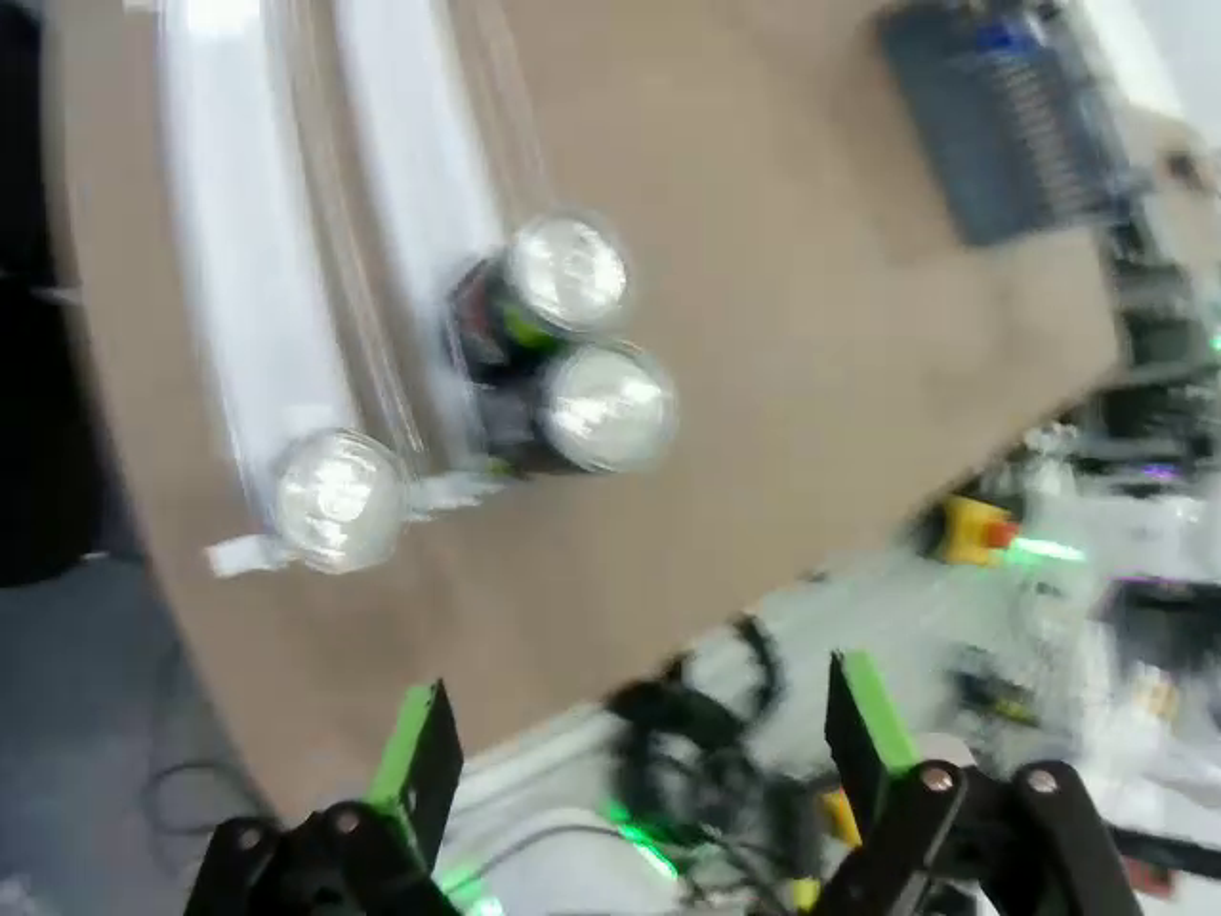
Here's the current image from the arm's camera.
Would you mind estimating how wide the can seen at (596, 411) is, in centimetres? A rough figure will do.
5 centimetres
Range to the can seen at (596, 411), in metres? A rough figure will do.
0.28 metres
